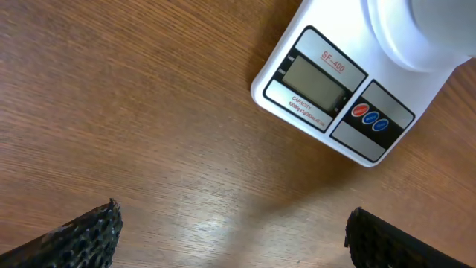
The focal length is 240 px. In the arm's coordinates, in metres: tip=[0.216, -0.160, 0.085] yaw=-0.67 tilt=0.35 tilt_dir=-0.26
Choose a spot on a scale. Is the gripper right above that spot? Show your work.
Scale: at (349, 88)
Spot straight below the gripper: (195, 140)
Offset right in the picture ≈ 0.118 m
Offset up in the picture ≈ 0.038 m
Picture right, in the arm's axes = (cos(yaw), sin(yaw)) = (cos(-0.67), sin(-0.67)) = (0.784, -0.621)
Picture up, in the arm's axes = (-sin(yaw), cos(yaw)) = (0.621, 0.784)
Move = offset right × picture right + offset up × picture up = 0.118 × (0.784, -0.621) + 0.038 × (0.621, 0.784) = (0.116, -0.043) m
Target = tip + move = (0.216, -0.160) + (0.116, -0.043) = (0.332, -0.203) m
Distance to move = √(0.116² + (-0.043)²) = 0.124 m
Lined up (within 0.02 m)? 0.124 ≥ 0.02, so no
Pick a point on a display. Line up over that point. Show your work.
Display: at (306, 79)
Spot straight below the gripper: (195, 140)
Offset right in the picture ≈ 0.079 m
Offset up in the picture ≈ 0.046 m
Picture right, in the arm's axes = (cos(yaw), sin(yaw)) = (cos(-0.67), sin(-0.67)) = (0.784, -0.621)
Picture up, in the arm's axes = (-sin(yaw), cos(yaw)) = (0.621, 0.784)
Move = offset right × picture right + offset up × picture up = 0.079 × (0.784, -0.621) + 0.046 × (0.621, 0.784) = (0.091, -0.013) m
Target = tip + move = (0.216, -0.160) + (0.091, -0.013) = (0.307, -0.173) m
Distance to move = √(0.091² + (-0.013)²) = 0.092 m
Lined up before the move (within 0.02 m)? 0.092 ≥ 0.02, so no
